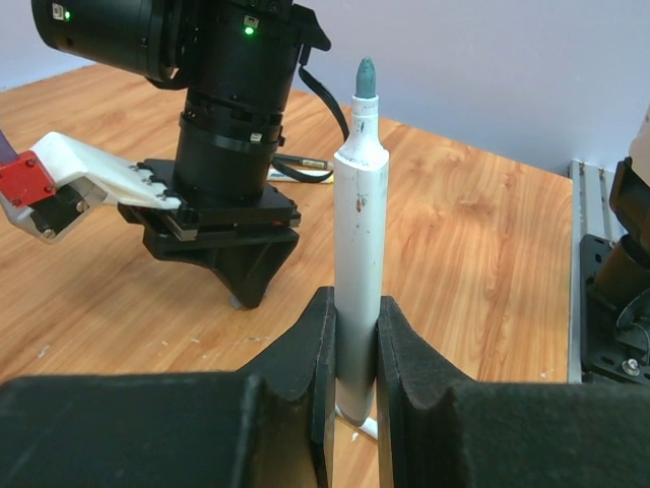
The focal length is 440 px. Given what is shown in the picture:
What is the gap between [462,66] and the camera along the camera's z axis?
639mm

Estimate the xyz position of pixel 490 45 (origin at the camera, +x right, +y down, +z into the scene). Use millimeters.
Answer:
(236, -283, 607)

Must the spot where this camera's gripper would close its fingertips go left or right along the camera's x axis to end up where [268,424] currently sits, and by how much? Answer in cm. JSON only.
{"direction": "left", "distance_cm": 1.7}

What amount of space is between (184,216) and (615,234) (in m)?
0.498

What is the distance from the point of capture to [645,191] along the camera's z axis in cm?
31.4

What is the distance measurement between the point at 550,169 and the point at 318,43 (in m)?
0.550

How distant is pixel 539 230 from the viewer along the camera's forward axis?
48.7 cm

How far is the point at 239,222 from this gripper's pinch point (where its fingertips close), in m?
0.139

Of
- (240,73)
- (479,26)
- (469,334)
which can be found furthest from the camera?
(479,26)

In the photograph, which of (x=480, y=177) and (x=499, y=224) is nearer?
(x=499, y=224)

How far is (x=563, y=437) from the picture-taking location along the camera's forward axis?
30mm

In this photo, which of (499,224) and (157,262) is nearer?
(157,262)

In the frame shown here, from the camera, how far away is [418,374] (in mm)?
78

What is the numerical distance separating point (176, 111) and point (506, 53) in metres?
0.464

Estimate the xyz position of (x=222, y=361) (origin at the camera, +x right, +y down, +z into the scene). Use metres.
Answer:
(-0.072, 0.084, 0.318)

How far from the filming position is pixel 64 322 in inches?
12.95

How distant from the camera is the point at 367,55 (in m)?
0.693

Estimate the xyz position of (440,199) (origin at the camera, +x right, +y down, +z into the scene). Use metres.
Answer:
(0.137, -0.052, 0.510)

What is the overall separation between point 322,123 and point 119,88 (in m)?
0.282

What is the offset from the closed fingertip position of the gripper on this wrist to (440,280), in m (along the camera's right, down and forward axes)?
(0.098, 0.014, 0.258)

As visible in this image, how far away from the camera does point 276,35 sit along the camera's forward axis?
0.232 m

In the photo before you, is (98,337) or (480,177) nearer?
(98,337)

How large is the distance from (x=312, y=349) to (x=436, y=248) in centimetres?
36.6

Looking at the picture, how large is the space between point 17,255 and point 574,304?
1.608 ft

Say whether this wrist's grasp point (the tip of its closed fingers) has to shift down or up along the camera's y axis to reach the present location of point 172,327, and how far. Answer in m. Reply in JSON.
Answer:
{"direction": "down", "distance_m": 0.042}

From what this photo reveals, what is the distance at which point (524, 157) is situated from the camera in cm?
67.4

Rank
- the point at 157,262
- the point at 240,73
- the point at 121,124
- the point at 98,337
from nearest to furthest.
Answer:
the point at 240,73
the point at 98,337
the point at 157,262
the point at 121,124
